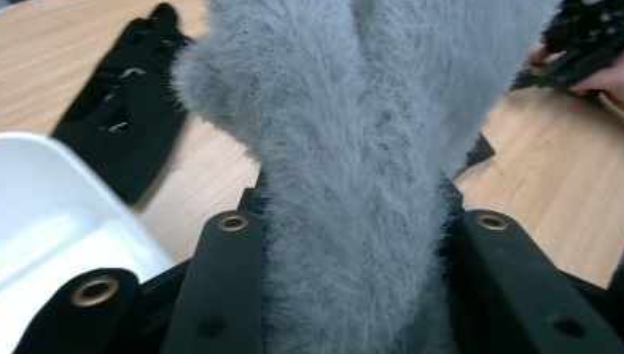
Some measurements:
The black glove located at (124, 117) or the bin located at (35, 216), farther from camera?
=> The black glove.
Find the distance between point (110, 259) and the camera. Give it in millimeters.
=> Around 255 millimeters.
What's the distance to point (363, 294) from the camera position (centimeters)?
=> Around 7.1 centimeters.
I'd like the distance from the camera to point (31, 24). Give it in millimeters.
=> Around 343 millimeters.
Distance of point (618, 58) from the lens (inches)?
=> Around 14.3 inches.
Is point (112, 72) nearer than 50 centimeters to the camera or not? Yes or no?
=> Yes.
